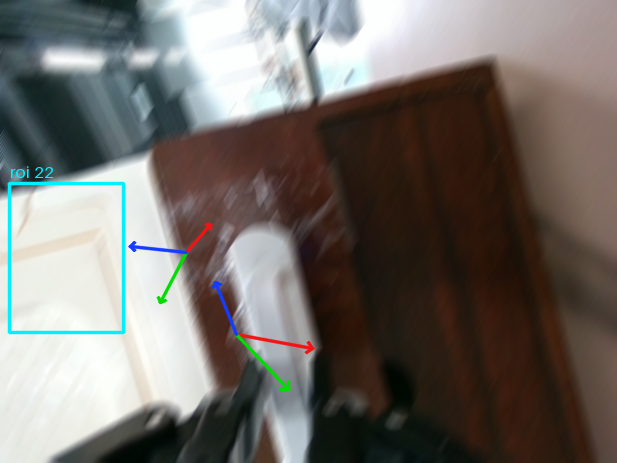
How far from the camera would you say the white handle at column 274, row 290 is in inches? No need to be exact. 6 inches.
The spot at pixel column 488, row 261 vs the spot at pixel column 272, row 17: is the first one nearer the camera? Yes.
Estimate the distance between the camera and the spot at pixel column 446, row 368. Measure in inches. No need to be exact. 9 inches.
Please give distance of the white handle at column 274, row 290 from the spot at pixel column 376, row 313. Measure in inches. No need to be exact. 4 inches.
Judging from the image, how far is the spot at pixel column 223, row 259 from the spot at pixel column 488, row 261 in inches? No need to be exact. 6 inches.
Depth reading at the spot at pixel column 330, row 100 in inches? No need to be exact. 9 inches.
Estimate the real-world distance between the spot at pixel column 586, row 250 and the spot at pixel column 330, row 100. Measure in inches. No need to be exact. 6 inches.
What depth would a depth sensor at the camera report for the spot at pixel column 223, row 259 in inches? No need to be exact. 7 inches.
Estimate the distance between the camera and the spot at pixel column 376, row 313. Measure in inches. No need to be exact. 9 inches.
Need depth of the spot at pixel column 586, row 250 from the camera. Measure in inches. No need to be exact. 8 inches.
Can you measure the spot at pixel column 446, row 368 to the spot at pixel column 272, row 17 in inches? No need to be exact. 45 inches.
